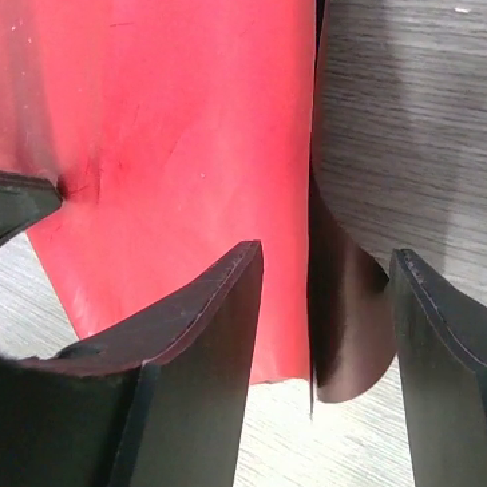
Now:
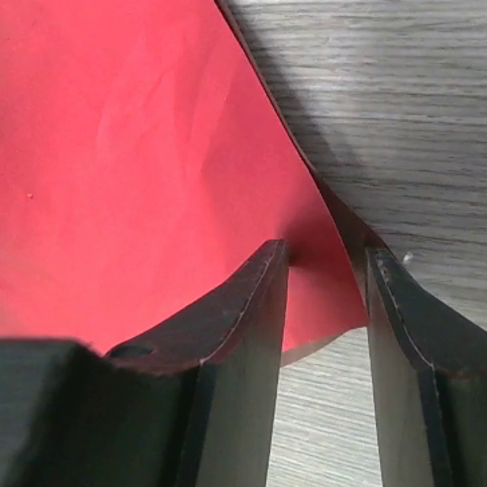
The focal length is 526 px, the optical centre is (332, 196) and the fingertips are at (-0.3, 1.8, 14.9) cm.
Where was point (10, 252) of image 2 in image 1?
[173, 219]
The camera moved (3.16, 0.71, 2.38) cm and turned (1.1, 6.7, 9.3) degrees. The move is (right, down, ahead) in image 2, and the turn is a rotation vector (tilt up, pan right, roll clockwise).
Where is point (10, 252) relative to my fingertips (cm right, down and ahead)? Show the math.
Same point in image 1: (173, 219)
Lens distortion: small
Corrected for the turn = (173, 219) rotated by (-1.1, -6.7, -9.3) degrees = (110, 262)
Disparity in x = 110 - 10 = 100 px
Pixels from centre = 110 - 332 = -222 px
Depth = (focal length * move right - pixels from centre * move ahead) / disparity = (526 * 3.16 - (-222) * 2.38) / 100 = (1662.16 - (-528.36)) / 100 = 2190.52 / 100 = 21.9 cm
Right of the camera ~ -13.6 cm
Down from the camera ~ 2.4 cm
Offset = (right, down, depth) - fingertips = (-13.6, 2.4, 21.9) - (-0.3, 1.8, 14.9) = (-13.3, 0.6, 7.0) cm
Between the fingers? no
